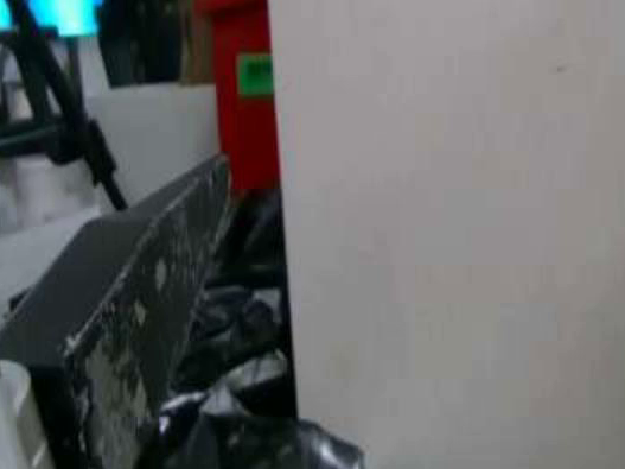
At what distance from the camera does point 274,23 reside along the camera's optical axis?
0.580m

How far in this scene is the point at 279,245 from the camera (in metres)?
0.651

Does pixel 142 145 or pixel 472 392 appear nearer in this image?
pixel 472 392

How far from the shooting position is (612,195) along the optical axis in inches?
18.01

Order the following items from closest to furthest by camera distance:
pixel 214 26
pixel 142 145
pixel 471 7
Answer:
pixel 471 7 → pixel 214 26 → pixel 142 145

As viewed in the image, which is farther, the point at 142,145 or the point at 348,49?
the point at 142,145

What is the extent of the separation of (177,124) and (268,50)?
222mm

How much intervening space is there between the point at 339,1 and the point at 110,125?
53.0 cm

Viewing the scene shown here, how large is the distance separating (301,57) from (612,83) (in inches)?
11.47

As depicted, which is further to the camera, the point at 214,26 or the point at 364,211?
the point at 214,26

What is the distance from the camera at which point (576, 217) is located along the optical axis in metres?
0.475

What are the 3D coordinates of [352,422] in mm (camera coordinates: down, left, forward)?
(144, -44, 615)

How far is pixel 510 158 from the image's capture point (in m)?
0.493

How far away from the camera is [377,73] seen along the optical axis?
0.538 m

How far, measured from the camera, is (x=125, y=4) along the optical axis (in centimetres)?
132.0

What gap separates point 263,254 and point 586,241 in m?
0.337

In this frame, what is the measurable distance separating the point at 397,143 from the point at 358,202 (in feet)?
0.200

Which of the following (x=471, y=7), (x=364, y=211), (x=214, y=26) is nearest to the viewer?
(x=471, y=7)

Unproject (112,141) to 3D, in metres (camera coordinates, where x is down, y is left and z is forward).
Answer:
(-0.110, 0.305, 0.956)

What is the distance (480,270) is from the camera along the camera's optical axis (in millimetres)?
523

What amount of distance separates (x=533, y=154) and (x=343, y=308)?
0.732 feet

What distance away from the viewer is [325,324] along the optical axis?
0.610m

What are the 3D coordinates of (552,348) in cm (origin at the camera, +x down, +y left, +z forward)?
(7.9, -21.6, 50.6)
